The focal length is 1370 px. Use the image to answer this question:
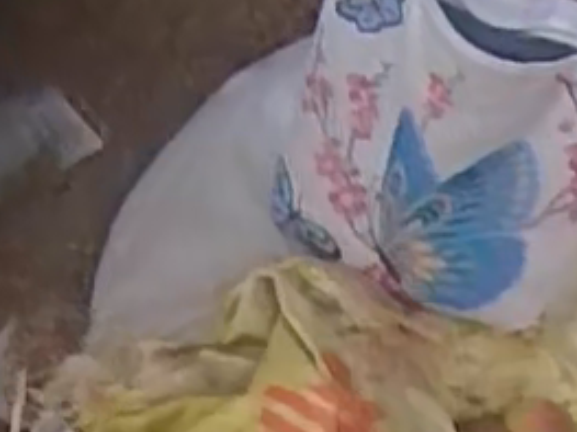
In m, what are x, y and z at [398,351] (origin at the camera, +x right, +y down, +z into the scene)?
(0.072, 0.089, 0.899)

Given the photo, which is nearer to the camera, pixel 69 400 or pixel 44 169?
pixel 69 400

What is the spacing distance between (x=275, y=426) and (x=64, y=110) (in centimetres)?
44.6

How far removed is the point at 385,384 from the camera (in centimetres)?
87.6

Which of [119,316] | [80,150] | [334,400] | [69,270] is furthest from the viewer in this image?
[80,150]

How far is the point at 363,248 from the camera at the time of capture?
3.096 ft

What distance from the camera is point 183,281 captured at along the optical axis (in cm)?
89.1

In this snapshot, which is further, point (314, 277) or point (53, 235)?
point (53, 235)

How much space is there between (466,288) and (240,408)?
0.21m

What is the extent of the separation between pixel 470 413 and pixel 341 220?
161 millimetres

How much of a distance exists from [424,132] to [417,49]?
0.06 meters

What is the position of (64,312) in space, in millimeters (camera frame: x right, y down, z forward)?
(-160, 69, 994)

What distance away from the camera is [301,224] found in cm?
95.6

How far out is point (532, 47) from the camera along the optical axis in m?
0.90

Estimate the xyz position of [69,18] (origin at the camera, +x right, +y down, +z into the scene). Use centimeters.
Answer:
(-19.0, -17.1, 119.2)

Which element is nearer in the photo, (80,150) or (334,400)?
(334,400)

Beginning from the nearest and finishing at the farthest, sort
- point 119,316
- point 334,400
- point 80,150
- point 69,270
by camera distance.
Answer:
point 334,400 → point 119,316 → point 69,270 → point 80,150

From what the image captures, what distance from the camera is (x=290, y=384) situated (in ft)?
2.61

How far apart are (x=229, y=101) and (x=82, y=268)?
172mm

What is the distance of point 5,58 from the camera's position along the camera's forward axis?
113.9 cm

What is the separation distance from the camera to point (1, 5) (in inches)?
45.71

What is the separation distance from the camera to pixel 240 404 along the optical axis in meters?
0.81

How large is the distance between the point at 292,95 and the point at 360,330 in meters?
0.17
